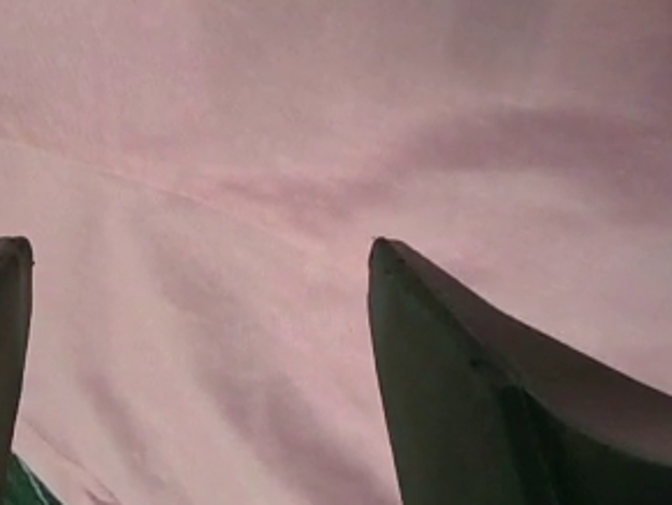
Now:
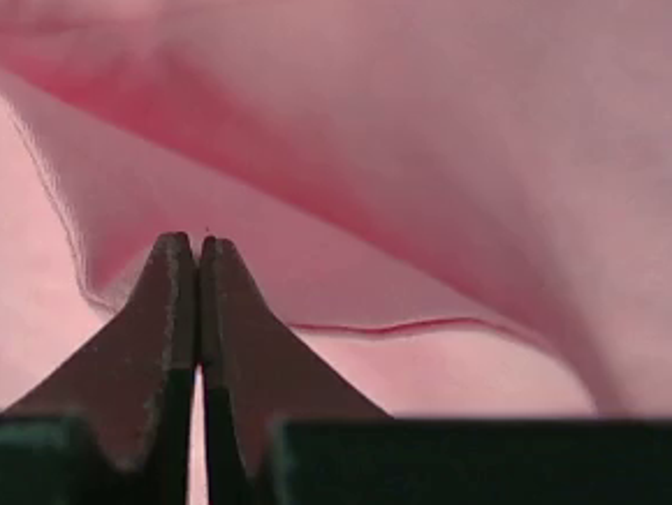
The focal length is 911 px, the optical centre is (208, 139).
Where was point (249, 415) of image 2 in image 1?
on the gripper
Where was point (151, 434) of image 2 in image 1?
on the gripper
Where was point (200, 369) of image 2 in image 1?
on the gripper
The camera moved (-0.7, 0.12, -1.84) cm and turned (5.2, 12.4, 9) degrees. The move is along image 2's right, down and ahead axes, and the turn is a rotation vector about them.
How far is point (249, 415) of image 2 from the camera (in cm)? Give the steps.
Match in image 1: it moves with the camera, so can't triangulate
Depth: about 7.8 cm
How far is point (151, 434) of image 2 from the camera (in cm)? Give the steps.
Match in image 1: it moves with the camera, so can't triangulate
Depth: about 7.2 cm
